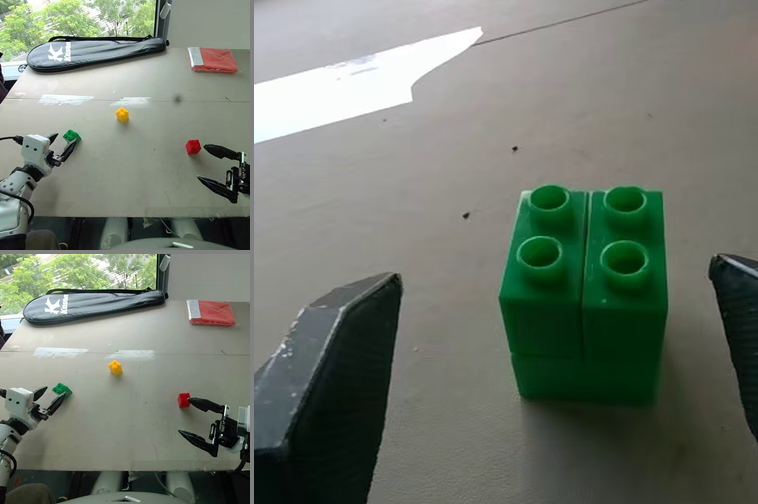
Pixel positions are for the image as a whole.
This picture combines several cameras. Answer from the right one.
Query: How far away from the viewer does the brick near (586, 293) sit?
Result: roughly 9.8 centimetres
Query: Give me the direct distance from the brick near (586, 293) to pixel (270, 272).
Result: roughly 10.9 centimetres
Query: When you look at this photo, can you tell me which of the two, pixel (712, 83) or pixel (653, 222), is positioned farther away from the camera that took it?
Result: pixel (712, 83)
